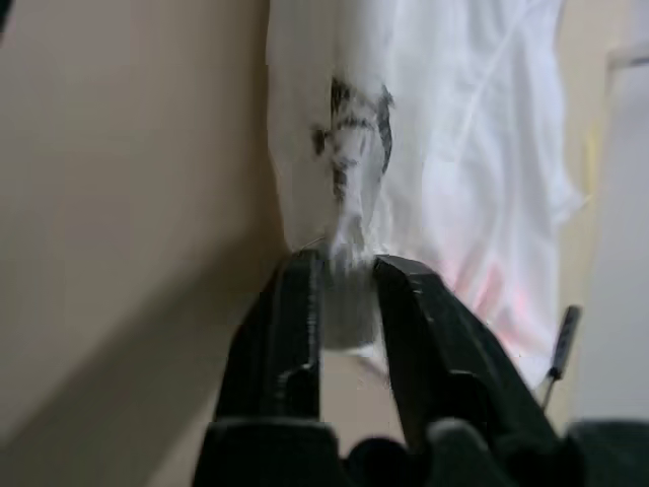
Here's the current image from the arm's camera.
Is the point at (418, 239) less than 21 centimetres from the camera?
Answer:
Yes
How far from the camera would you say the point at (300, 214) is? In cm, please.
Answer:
It's about 10.2 centimetres away.
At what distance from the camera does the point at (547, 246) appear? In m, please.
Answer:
Looks like 0.315 metres.
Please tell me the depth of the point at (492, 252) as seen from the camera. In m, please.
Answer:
0.225 metres from the camera.
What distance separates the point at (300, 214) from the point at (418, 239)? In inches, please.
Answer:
roughly 2.8 inches
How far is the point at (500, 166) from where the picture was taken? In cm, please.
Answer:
Around 22.6 centimetres.
